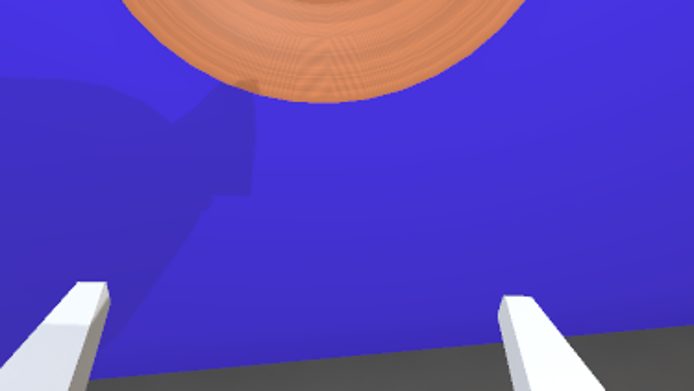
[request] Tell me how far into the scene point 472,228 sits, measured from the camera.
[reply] 0.478 meters
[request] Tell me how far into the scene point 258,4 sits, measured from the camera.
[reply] 0.366 meters
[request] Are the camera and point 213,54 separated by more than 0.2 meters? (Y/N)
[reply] Y
